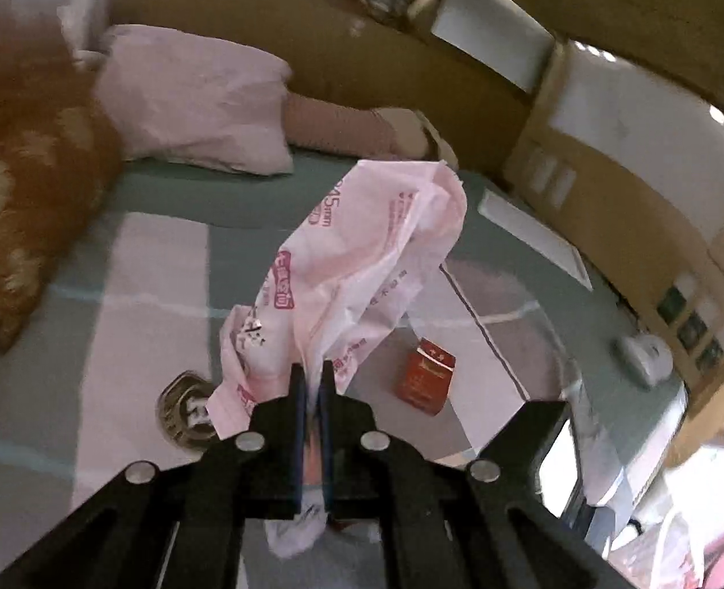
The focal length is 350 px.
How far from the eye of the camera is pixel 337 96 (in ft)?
3.87

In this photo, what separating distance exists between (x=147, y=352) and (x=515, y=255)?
924mm

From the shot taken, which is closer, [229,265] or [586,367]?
[229,265]

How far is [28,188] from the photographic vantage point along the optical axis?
222 mm

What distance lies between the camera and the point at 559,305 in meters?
0.81

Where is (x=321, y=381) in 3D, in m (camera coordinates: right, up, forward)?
(-0.012, -0.028, 0.109)

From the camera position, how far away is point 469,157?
1581mm

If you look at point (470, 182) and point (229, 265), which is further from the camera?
point (470, 182)

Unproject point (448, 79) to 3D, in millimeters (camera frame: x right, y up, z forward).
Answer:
(403, 906, 1279)

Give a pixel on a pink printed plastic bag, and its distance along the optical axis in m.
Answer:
(359,272), 0.122 m

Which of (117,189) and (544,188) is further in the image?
(544,188)

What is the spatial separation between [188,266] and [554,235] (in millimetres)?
1417

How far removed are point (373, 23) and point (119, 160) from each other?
1.08 m

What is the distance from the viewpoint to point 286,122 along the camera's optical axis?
84.3 centimetres

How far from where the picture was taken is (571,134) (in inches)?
54.61

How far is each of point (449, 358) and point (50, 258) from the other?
0.49 meters

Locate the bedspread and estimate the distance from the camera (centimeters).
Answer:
(140, 284), 35.0 centimeters

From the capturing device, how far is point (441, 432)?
37.5cm

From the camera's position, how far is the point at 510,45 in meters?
1.28
